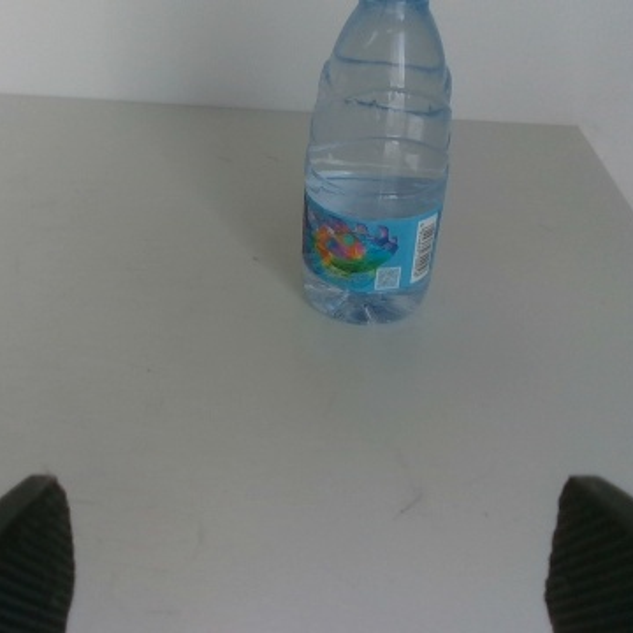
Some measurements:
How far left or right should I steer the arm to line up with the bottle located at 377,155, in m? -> Right: 0.037m.
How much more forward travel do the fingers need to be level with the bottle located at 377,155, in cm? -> About 24.4cm.
